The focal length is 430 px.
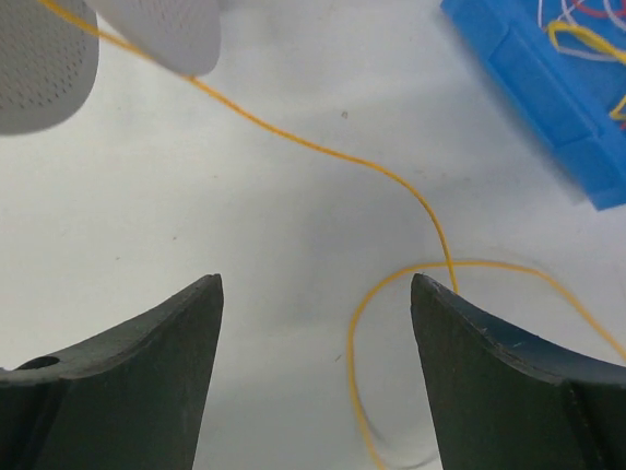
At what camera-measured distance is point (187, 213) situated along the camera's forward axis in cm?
24.6

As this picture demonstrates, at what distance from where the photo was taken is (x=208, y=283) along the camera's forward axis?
13.5 cm

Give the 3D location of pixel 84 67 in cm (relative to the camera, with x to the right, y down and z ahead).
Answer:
(-9.2, -6.8, 17.2)

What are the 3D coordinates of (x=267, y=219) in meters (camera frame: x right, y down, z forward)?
(-0.027, -0.009, 0.249)

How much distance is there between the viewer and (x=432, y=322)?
0.122 metres

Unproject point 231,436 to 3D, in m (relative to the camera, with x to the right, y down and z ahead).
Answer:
(-0.045, 0.110, 0.232)

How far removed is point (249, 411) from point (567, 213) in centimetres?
22.6

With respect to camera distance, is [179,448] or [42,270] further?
[42,270]

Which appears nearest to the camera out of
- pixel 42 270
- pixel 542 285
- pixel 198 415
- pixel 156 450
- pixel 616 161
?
pixel 156 450

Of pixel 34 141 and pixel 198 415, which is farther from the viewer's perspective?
pixel 34 141

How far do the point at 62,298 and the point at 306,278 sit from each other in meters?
0.135

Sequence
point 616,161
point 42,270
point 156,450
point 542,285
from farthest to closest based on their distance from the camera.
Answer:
1. point 542,285
2. point 42,270
3. point 616,161
4. point 156,450

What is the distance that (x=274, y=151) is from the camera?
0.254 metres

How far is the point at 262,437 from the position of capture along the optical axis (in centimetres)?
23.3

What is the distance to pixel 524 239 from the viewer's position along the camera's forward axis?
0.851 feet

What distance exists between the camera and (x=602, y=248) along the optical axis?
0.263 meters

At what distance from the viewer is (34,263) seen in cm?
23.6

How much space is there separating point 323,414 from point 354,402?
18 mm

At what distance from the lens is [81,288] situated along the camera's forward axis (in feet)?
0.774

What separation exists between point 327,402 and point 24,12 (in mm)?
220

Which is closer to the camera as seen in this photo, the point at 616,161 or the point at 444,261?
the point at 616,161

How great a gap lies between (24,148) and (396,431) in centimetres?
26.5

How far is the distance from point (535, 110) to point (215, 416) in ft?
0.808
